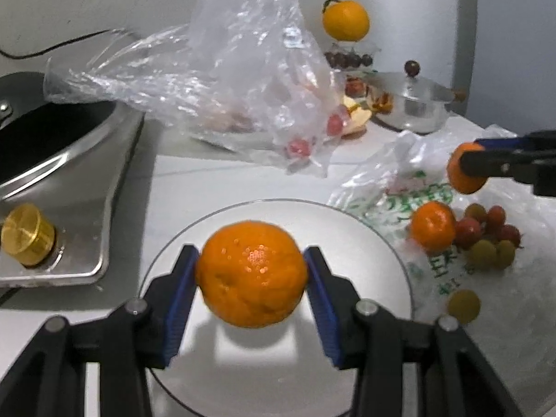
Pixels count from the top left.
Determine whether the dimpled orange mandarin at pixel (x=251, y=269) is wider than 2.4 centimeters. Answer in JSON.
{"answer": true}
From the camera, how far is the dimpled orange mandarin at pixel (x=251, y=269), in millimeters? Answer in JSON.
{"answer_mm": 95}
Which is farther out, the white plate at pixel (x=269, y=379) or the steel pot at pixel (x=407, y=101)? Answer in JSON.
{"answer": "steel pot"}
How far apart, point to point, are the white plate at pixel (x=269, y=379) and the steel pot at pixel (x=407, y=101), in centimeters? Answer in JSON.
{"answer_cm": 40.2}
